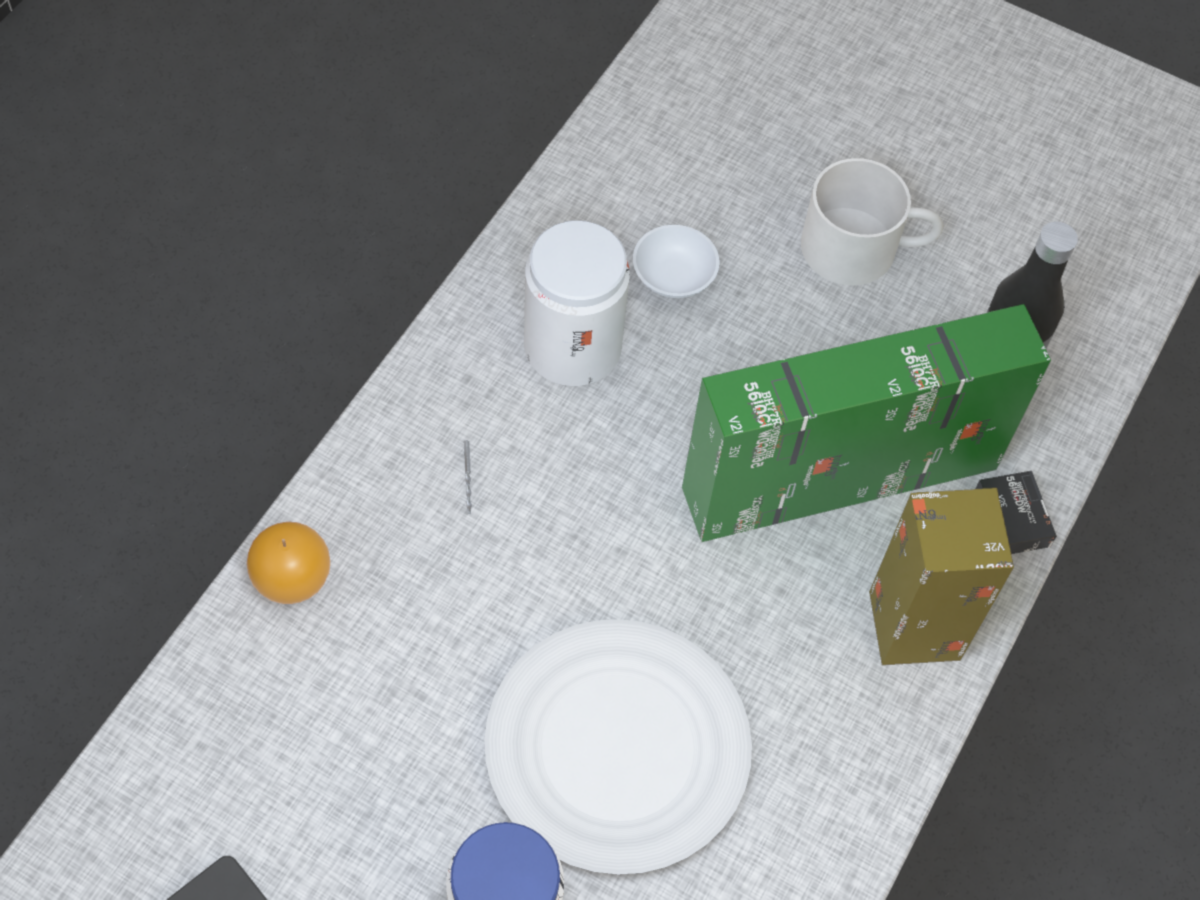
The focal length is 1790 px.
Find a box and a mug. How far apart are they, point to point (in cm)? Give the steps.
Box: at (940, 575), depth ~ 135.7 cm
Mug: at (863, 211), depth ~ 173.7 cm
Difference across the image ~ 32.6 cm
Depth difference = 173.7 - 135.7 = 38.0 cm
Distance = sqrt(difference across the image**2 + depth difference**2) = sqrt(32.6**2 + 38.0**2) = 50.1 cm
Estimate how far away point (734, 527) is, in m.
1.549
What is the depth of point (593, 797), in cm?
143.6
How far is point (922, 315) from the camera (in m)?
1.685
